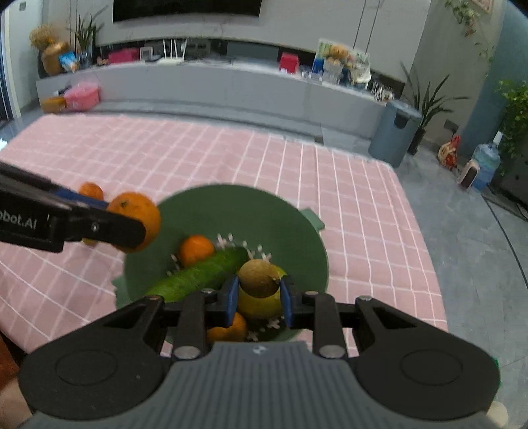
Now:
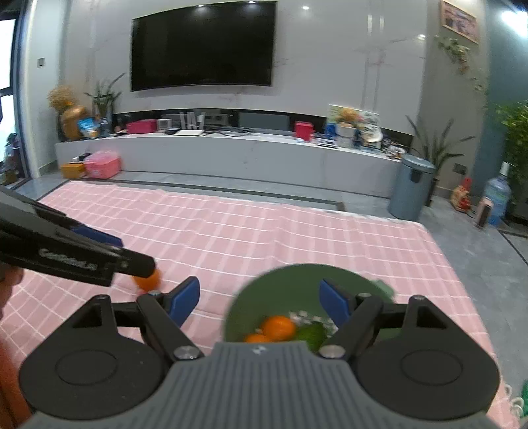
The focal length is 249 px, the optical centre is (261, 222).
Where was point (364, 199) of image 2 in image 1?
[345, 137]
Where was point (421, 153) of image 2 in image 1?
[411, 102]
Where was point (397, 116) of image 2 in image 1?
[390, 61]
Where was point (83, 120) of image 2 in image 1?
[65, 55]
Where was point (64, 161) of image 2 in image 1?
[44, 97]
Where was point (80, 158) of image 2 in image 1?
[60, 93]
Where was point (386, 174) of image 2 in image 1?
[371, 115]
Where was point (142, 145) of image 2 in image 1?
[122, 74]
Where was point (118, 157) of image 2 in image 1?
[98, 88]
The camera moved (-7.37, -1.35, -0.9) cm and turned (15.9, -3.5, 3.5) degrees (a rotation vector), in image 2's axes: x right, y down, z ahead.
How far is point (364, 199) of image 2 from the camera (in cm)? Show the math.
In image 1: (345, 137)
Lens distortion: too large to triangulate
Estimated depth: about 164.3 cm
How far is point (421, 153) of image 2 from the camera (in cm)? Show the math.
In image 1: (411, 102)
Lens distortion: too large to triangulate
Estimated depth: about 166.8 cm
